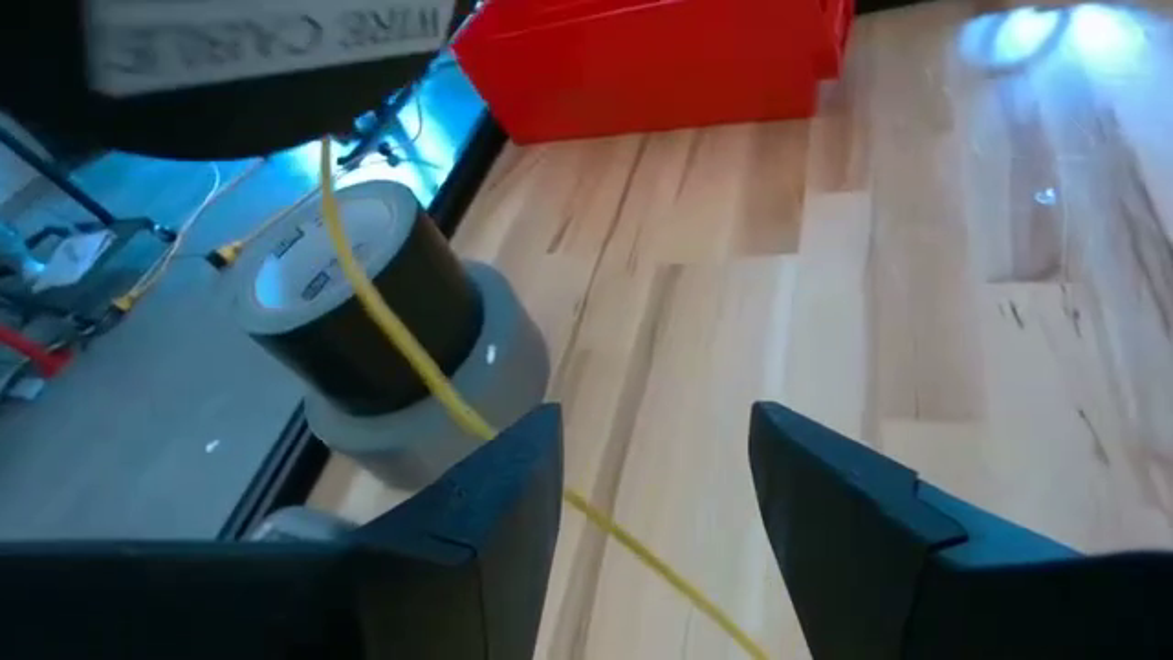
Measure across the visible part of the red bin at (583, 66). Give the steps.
True span ≈ 29.3 cm
Edges: (464, 71), (838, 71)
Span in pixels = 838 - 464 = 374 px
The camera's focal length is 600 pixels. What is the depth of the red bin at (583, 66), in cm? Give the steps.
Depth = focal length * true span / span in pixels = 600 * 29.3 / 374 = 47.0 cm
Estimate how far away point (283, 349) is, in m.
0.28
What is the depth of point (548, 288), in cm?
41.2
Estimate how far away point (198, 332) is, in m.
2.18
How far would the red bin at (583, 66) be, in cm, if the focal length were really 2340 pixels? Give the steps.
Depth = focal length * true span / span in pixels = 2340 * 29.3 / 374 = 183.3 cm
